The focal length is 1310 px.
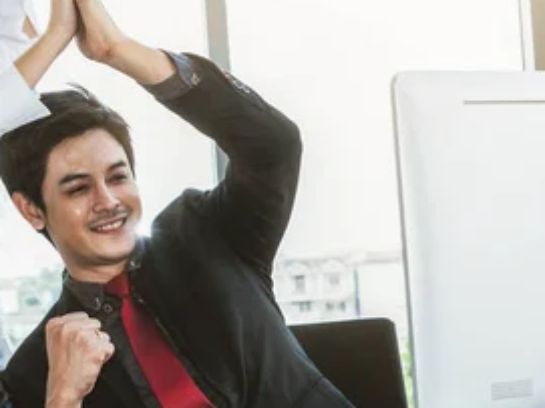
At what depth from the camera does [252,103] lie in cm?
254

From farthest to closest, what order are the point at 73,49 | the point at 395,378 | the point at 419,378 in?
the point at 73,49
the point at 395,378
the point at 419,378

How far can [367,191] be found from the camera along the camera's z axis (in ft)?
11.5

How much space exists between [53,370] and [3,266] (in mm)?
1188

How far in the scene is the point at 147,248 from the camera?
105 inches

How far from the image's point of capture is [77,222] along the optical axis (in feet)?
8.92

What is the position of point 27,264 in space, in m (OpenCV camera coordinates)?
(-0.66, 0.16, 3.46)

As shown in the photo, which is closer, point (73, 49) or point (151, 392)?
point (151, 392)

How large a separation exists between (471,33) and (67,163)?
4.24ft

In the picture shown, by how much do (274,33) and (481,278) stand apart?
2.01 m

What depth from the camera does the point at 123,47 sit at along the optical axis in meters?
2.54

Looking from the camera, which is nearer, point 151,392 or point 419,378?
point 419,378

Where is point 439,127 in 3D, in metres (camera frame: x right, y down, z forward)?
(0.19, -0.09, 1.55)

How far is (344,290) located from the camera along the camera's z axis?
11.5ft

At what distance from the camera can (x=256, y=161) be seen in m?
2.60

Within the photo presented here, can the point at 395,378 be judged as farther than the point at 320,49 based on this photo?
No

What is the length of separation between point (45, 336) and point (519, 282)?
116 centimetres

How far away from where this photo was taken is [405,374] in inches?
101

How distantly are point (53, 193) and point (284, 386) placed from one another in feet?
2.25

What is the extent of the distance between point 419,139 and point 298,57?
1976 mm

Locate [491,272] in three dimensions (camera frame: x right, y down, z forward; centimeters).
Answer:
(26, 8, 157)

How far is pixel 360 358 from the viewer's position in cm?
248

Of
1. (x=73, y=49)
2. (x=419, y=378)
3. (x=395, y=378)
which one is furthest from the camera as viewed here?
(x=73, y=49)
